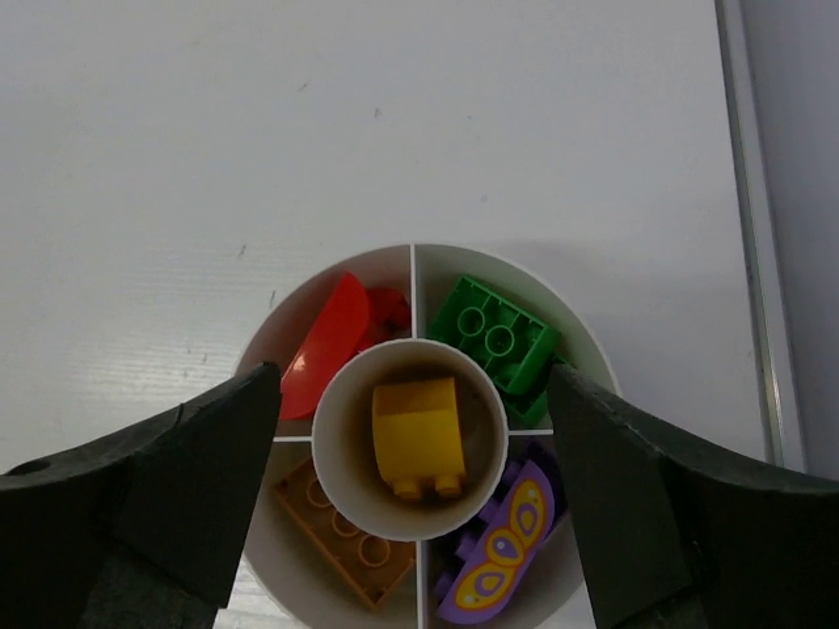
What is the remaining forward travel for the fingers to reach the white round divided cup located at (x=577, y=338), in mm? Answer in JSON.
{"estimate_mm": 37}
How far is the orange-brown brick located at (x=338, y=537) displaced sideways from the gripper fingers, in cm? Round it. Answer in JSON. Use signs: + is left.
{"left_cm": 3}
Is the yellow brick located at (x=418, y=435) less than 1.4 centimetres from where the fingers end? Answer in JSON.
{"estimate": false}
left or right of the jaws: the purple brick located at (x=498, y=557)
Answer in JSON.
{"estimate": "right"}
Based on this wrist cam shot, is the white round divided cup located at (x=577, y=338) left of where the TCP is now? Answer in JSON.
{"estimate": false}
